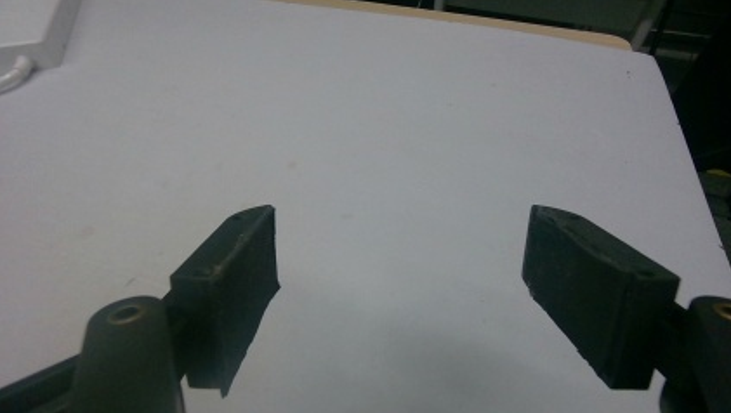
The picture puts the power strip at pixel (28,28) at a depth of 0.347 m.
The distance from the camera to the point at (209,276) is 0.069 m.
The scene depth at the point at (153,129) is 0.271 m.
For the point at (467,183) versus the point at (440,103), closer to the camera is the point at (467,183).
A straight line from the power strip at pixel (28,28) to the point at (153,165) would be 0.247 m long.
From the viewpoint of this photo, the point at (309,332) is 0.163 m away.
